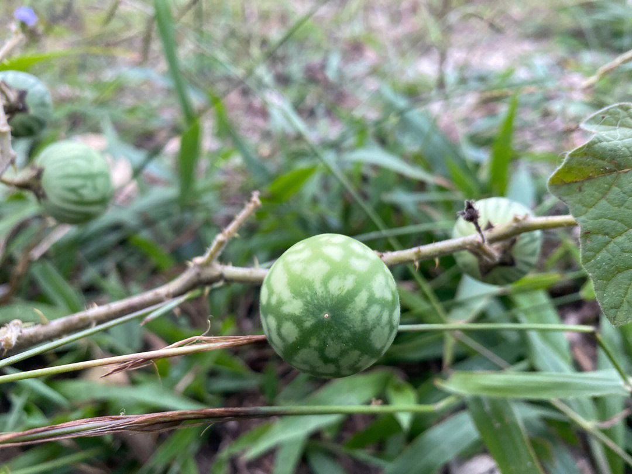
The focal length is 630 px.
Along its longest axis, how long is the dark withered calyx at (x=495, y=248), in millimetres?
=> 17 millimetres
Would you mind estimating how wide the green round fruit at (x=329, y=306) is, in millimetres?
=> 26 millimetres
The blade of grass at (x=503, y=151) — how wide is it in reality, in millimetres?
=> 8 millimetres
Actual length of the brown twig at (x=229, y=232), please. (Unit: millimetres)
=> 20 millimetres
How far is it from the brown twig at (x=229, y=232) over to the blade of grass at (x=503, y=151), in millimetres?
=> 146 millimetres
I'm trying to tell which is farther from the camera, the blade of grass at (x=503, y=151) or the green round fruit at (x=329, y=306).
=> The blade of grass
